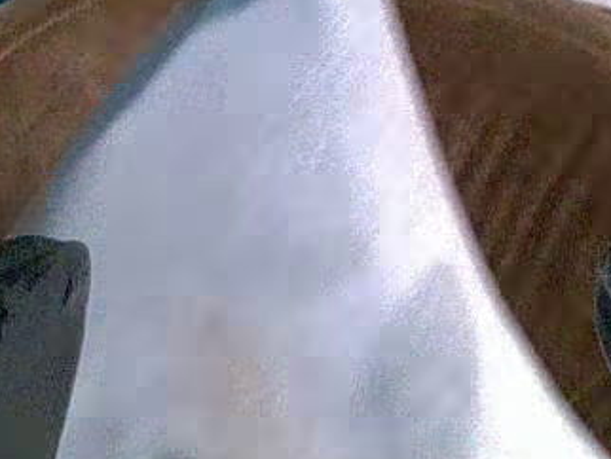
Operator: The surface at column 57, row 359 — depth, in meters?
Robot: 0.092 meters
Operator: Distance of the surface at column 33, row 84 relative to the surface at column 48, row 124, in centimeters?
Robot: 3.7 centimeters
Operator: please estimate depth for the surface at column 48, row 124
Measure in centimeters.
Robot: 67.1 centimeters
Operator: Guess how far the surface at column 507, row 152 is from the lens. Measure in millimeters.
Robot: 618 millimeters
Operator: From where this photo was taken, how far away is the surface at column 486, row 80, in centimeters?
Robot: 63.6 centimeters
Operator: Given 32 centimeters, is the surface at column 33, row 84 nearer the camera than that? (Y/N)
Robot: N
